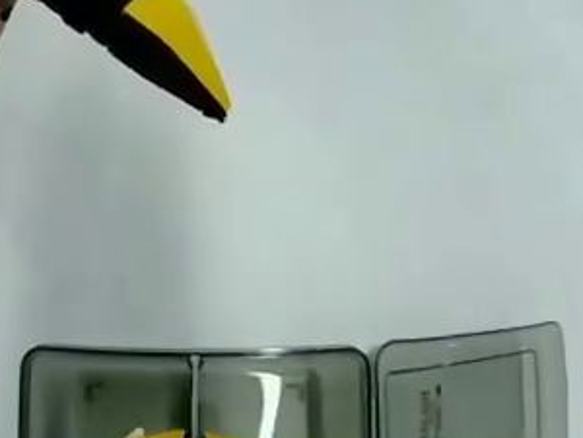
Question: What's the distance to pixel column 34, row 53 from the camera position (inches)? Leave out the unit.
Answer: 8.3

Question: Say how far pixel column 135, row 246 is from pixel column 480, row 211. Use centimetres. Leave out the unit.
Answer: 18.9

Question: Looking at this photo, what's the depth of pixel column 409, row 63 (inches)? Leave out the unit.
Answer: 10.3

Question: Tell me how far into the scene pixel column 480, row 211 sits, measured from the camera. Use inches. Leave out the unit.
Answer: 8.8

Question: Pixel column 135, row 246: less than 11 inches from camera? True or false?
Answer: true

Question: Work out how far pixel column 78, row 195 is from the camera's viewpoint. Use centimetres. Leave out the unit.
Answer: 17.8

